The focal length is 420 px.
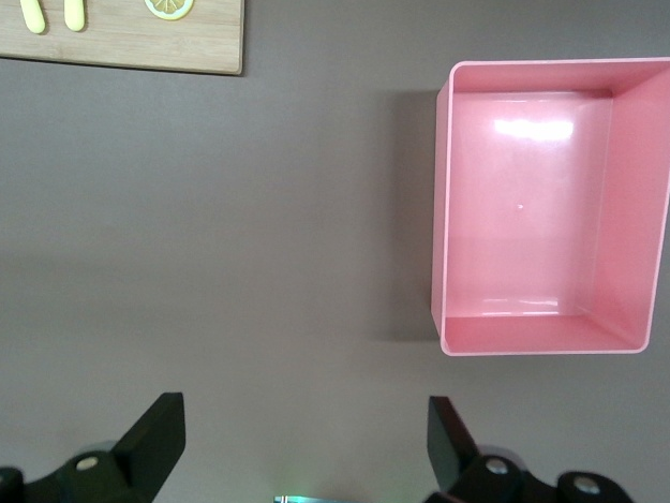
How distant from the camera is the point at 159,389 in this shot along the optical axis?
1.986 ft

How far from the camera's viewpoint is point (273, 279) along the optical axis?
1.871ft

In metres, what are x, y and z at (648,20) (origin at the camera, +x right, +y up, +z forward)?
(0.380, 0.280, 0.500)

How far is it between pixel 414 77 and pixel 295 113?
0.156 meters

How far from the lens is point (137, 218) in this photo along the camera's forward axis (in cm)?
55.8

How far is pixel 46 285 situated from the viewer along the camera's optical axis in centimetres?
57.8

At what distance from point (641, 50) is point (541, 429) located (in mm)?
525

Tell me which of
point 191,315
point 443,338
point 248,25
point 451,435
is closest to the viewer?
point 451,435

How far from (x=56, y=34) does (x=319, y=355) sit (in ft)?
1.732

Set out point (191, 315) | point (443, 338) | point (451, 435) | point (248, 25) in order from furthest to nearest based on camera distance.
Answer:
1. point (191, 315)
2. point (248, 25)
3. point (443, 338)
4. point (451, 435)

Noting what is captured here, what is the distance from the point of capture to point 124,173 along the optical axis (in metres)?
0.546

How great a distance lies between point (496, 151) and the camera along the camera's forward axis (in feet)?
1.744

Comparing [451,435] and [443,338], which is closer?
[451,435]

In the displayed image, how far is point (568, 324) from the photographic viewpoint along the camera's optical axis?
54.4 centimetres

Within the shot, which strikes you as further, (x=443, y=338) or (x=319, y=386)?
(x=319, y=386)

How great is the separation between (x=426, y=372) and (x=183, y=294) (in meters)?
0.360

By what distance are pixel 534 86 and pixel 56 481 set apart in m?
0.565

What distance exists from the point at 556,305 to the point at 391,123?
33.5cm

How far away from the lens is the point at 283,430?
0.614m

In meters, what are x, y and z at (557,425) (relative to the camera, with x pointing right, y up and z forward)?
(0.329, -0.256, 0.604)

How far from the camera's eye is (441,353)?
1.923 ft

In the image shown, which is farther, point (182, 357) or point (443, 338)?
point (182, 357)

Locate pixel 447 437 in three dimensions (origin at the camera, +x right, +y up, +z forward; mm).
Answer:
(33, -54, 119)
